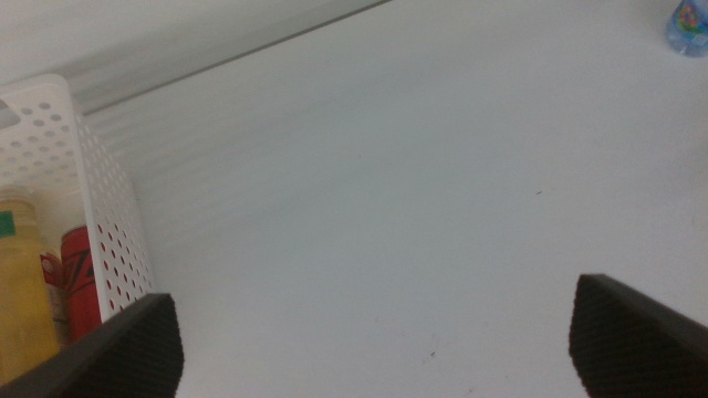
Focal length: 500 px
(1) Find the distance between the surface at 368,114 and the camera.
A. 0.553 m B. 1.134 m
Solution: A.
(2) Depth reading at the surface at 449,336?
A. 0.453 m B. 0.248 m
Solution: A.
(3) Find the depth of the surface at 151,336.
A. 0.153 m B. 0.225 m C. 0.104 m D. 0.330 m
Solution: C.
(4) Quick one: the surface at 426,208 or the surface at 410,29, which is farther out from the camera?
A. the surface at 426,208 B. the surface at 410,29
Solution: B.
